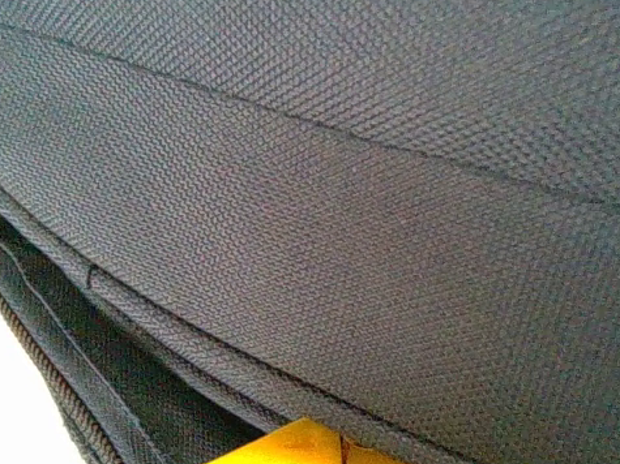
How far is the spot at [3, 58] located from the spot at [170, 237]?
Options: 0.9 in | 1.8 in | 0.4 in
1.8 in
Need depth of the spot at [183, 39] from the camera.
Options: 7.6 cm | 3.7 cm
7.6 cm
